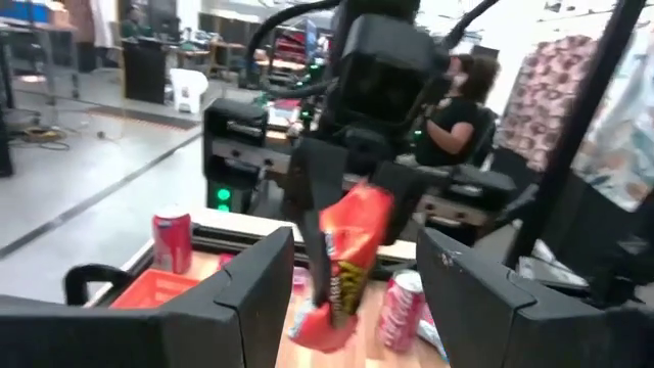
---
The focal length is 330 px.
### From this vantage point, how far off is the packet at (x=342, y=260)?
Close to 0.4 feet.

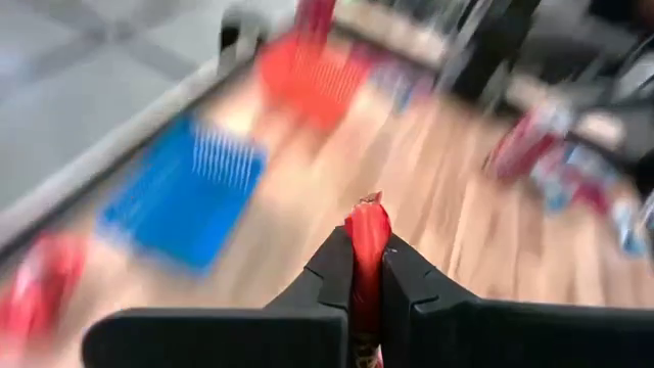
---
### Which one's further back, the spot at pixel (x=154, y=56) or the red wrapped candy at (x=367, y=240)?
It would be the spot at pixel (x=154, y=56).

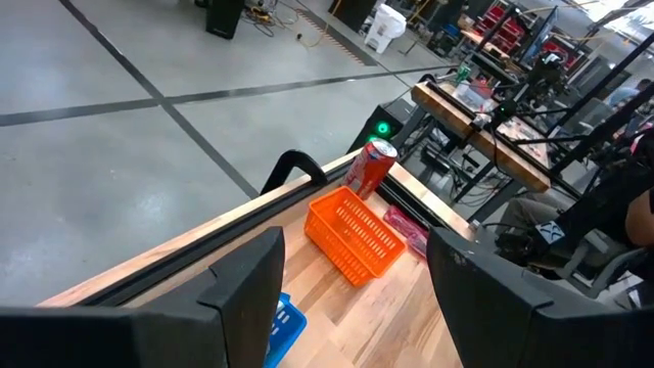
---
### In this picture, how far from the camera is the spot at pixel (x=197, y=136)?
Around 6.3 feet.

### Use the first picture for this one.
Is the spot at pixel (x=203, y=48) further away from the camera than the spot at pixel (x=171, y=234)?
Yes.

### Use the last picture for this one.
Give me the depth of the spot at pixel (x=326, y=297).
The depth is 1.6 feet.

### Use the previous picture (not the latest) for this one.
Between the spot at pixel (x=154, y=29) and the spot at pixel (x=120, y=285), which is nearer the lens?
Closer: the spot at pixel (x=120, y=285)

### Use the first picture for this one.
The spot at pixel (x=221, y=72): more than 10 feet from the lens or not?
Yes.

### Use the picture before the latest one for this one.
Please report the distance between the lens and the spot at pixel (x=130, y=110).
The camera is 5.2 feet from the spot at pixel (x=130, y=110).

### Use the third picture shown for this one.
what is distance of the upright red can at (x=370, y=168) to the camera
2.0 feet, roughly.

